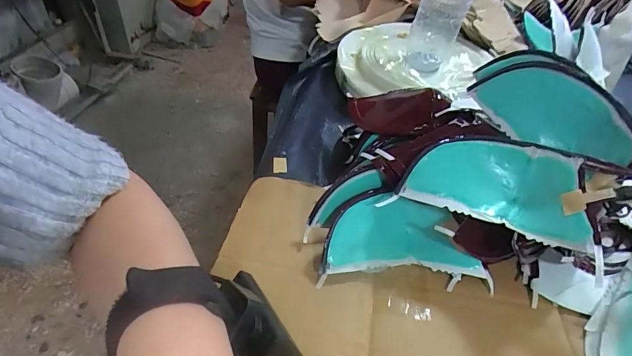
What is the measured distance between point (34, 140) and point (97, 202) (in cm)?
4.7

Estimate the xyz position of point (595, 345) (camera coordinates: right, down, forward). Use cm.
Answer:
(22.0, 13.2, 29.5)

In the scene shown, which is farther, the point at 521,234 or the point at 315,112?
the point at 315,112

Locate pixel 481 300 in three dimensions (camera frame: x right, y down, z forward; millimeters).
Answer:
(143, 107, 327)

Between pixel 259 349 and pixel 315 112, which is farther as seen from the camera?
pixel 315 112

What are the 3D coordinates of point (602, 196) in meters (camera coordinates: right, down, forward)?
(0.200, 0.013, 0.265)

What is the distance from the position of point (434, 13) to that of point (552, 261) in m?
0.36

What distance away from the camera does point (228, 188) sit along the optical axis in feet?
4.71

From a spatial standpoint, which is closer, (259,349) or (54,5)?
(259,349)

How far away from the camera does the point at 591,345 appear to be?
0.973 feet

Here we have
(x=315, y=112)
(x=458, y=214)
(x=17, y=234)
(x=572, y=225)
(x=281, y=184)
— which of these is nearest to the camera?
(x=17, y=234)

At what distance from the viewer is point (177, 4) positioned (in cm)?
209.7

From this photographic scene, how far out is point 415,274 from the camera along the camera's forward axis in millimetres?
344

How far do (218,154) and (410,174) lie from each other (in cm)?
136.7

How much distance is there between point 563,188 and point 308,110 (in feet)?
1.03

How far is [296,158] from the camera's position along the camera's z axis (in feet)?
1.49

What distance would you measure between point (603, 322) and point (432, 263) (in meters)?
0.14

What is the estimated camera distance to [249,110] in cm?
179.1

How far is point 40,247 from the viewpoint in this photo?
0.22m

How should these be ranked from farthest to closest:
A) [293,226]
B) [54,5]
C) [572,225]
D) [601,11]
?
[54,5] → [601,11] → [293,226] → [572,225]

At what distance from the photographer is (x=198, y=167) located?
60.90 inches

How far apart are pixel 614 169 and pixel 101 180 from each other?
13.91 inches

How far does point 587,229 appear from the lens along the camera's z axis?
0.834 feet
